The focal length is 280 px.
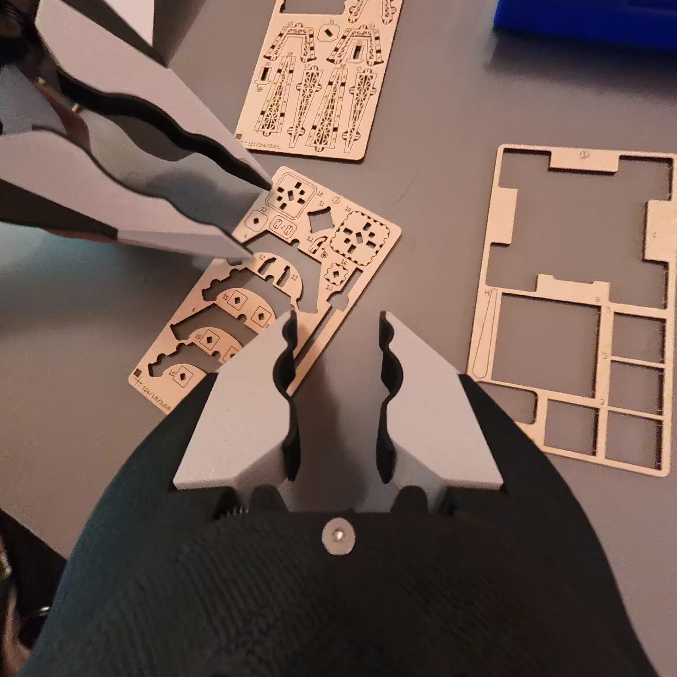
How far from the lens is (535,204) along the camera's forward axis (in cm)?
15.9

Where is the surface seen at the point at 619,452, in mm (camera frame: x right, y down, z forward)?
(133, 54, 134)

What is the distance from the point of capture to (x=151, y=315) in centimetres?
18.0

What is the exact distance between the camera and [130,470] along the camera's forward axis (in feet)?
0.209

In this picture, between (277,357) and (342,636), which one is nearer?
(342,636)

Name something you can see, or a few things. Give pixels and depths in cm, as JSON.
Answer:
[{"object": "emptied frame sheet", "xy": [582, 157], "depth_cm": 15.7}]

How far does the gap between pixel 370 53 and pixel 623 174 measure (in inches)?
6.67

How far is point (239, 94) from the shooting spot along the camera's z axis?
0.199 meters

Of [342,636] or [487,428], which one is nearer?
[342,636]

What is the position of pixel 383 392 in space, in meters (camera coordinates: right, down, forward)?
(0.024, 0.029, 0.154)

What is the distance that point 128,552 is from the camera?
51 mm

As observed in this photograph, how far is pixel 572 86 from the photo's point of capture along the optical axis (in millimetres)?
167

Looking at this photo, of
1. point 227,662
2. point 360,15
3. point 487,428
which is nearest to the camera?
point 227,662

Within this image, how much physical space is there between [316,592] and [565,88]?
0.262 meters

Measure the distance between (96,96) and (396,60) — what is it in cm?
17.5

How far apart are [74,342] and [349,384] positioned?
181 millimetres

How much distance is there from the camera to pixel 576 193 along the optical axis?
6.17 inches

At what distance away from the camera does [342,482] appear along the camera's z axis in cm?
14.9
